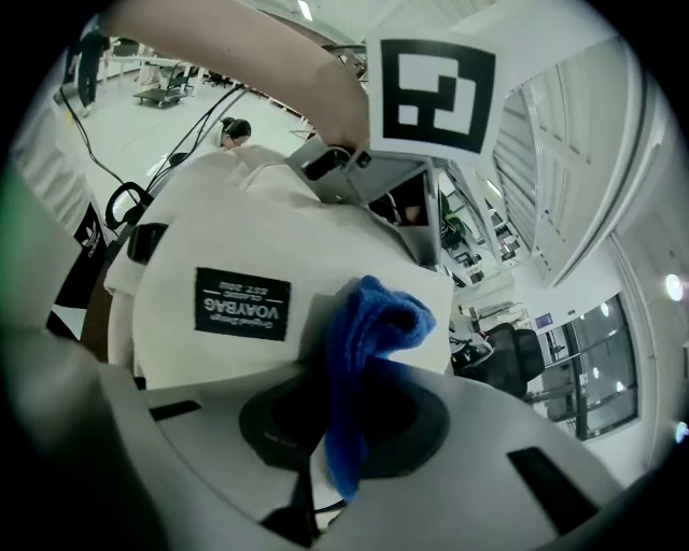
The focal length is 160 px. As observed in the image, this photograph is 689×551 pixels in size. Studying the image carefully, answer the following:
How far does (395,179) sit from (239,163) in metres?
0.164

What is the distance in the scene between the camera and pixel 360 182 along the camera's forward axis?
98 millimetres

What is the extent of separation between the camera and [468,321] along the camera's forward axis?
3897 mm

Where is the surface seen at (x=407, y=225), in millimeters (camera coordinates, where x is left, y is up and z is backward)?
(-49, 43, -128)

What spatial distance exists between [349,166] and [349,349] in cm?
11.2

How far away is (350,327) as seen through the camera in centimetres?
9.3

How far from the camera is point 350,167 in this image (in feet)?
0.299

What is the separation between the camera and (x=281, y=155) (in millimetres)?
154

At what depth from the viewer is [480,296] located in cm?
393.0

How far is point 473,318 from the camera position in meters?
4.065

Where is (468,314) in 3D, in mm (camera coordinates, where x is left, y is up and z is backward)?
(-3520, -1114, -4067)

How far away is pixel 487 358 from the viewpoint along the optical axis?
78.9 centimetres

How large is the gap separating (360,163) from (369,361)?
120mm

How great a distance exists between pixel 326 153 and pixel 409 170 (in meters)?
0.069

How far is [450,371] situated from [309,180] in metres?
0.634

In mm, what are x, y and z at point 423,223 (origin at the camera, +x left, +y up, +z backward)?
(-59, 43, -118)

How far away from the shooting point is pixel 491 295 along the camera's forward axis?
380.5cm
